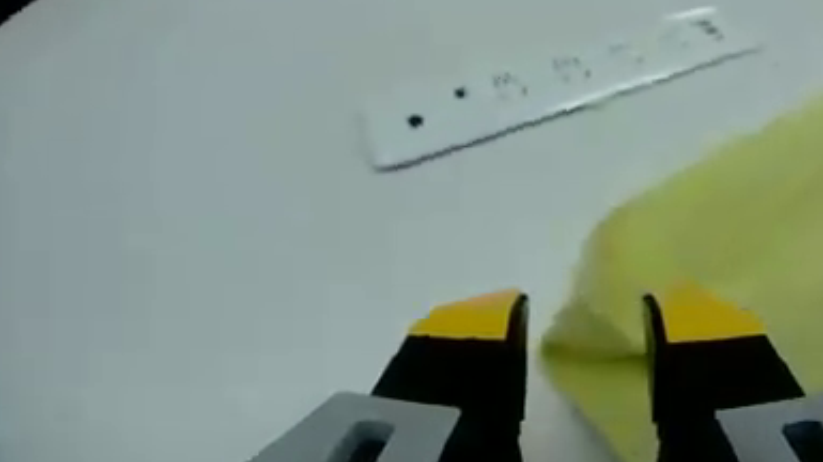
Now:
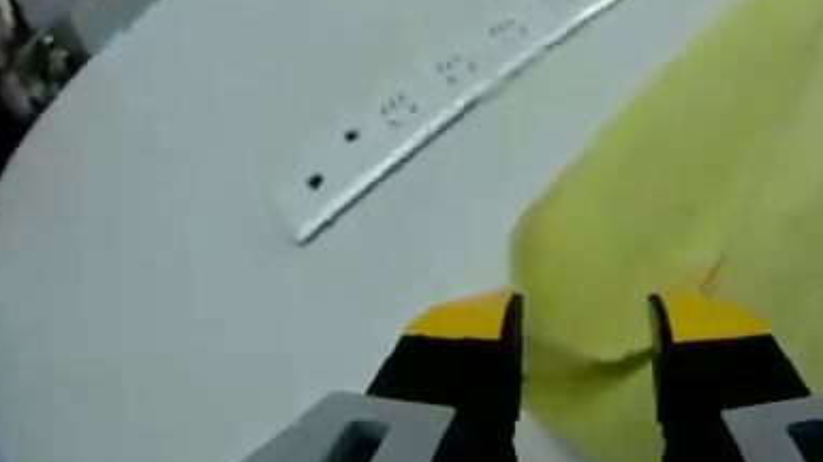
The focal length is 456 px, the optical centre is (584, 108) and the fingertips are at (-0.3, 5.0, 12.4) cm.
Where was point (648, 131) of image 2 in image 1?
[722, 183]
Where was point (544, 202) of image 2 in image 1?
[610, 221]
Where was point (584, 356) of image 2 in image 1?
[633, 345]
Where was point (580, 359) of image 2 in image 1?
[628, 349]
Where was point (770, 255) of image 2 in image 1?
[790, 319]
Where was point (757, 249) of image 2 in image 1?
[782, 311]
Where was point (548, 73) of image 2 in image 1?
[646, 104]
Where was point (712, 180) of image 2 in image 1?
[763, 242]
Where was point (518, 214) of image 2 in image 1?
[593, 225]
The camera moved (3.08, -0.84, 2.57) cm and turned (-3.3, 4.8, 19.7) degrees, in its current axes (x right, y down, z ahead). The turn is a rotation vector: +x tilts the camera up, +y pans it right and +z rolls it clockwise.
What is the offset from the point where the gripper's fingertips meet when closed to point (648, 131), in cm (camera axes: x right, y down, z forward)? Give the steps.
In image 1: (722, 183)
Lens distortion: too large to triangulate
Depth by eye ≈ 21.3 cm
Right of the camera = (x − centre x) × depth / focal length = (648 − 584) × 21.3 / 456 = 3.0 cm
Down from the camera = (y − centre y) × depth / focal length = (131 − 108) × 21.3 / 456 = 1.1 cm
From the fingertips = (right, down, depth) − fingertips = (3.0, 1.1, 21.3) − (-0.3, 5.0, 12.4) = (3.3, -3.9, 8.9) cm
If I closed now, would that point be between the fingertips? no
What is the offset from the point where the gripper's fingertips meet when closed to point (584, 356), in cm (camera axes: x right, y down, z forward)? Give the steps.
In image 1: (633, 345)
Lens distortion: too large to triangulate
Depth by eye ≈ 14.4 cm
Right of the camera ≈ 0.0 cm
Down from the camera ≈ 8.7 cm
From the fingertips = (right, down, depth) − fingertips = (0.0, 8.7, 14.4) − (-0.3, 5.0, 12.4) = (0.3, 3.7, 2.0) cm
If I closed now, would that point be between the fingertips? no
